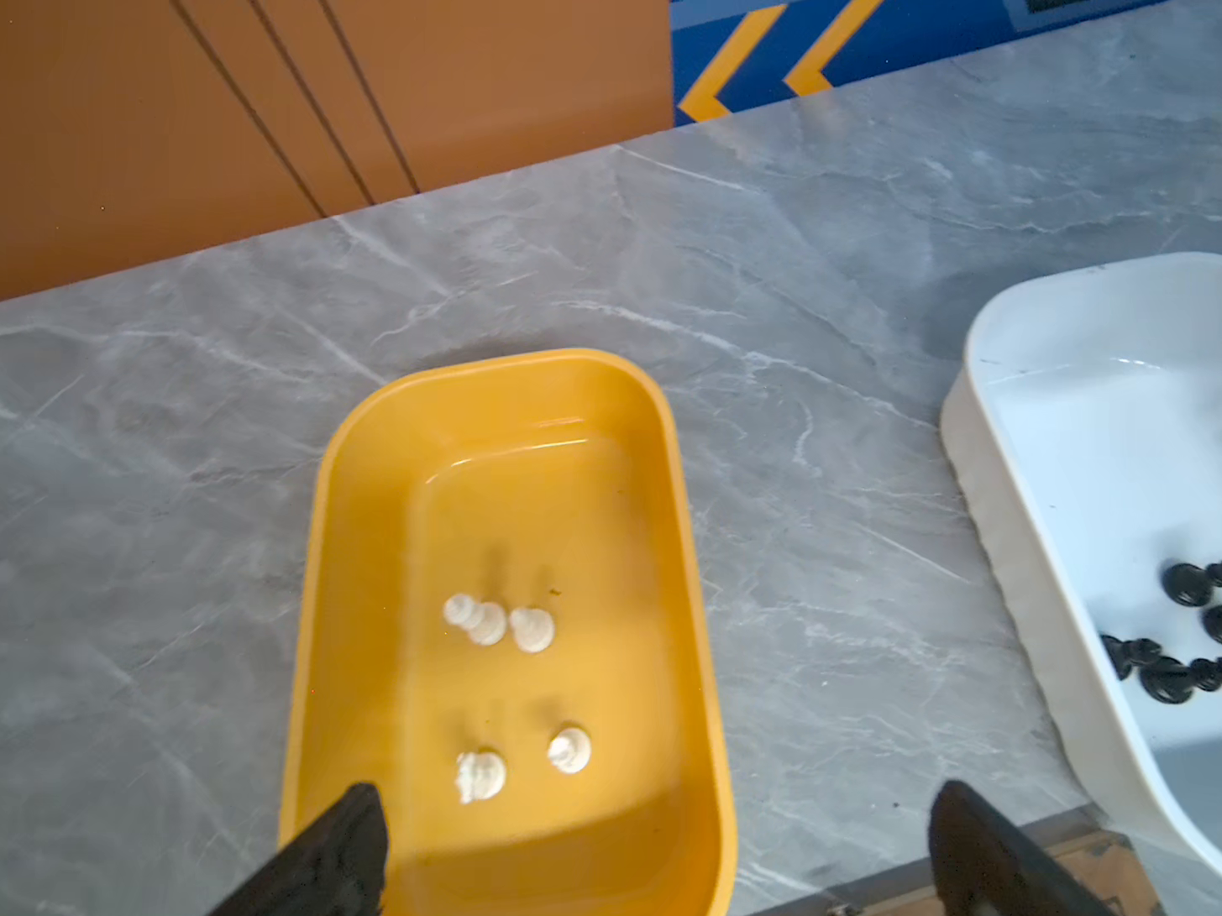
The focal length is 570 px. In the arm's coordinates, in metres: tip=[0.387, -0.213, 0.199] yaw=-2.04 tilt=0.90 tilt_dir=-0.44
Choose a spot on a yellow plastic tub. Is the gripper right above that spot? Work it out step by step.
Yellow plastic tub: at (503, 480)
Going straight down, the gripper lands at: (673, 790)
Gap right in the picture ≈ -0.092 m
Gap up in the picture ≈ 0.147 m
Picture right, in the arm's axes = (cos(yaw), sin(yaw)) = (cos(-2.04), sin(-2.04)) = (-0.452, -0.892)
Picture up, in the arm's axes = (-sin(yaw), cos(yaw)) = (0.892, -0.452)
Move = gap right · picture right + gap up · picture up = -0.092 · (-0.452, -0.892) + 0.147 · (0.892, -0.452) = (0.173, 0.016) m
New position = tip + move = (0.387, -0.213) + (0.173, 0.016) = (0.560, -0.197) m
Length of the move = √(0.173² + 0.016²) = 0.174 m
Lined up (within 0.02 m)? 0.174 ≥ 0.02, so no
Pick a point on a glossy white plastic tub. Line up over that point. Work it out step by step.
Glossy white plastic tub: at (1141, 369)
Going straight down, the gripper lands at: (673, 790)
Gap right in the picture ≈ 0.272 m
Gap up in the picture ≈ 0.198 m
Picture right, in the arm's axes = (cos(yaw), sin(yaw)) = (cos(-2.04), sin(-2.04)) = (-0.452, -0.892)
Picture up, in the arm's axes = (-sin(yaw), cos(yaw)) = (0.892, -0.452)
Move = gap right · picture right + gap up · picture up = 0.272 · (-0.452, -0.892) + 0.198 · (0.892, -0.452) = (0.054, -0.332) m
New position = tip + move = (0.387, -0.213) + (0.054, -0.332) = (0.441, -0.545) m
Length of the move = √(0.054² + (-0.332)²) = 0.336 m
Lined up before moving (within 0.02 m)? 0.336 ≥ 0.02, so no
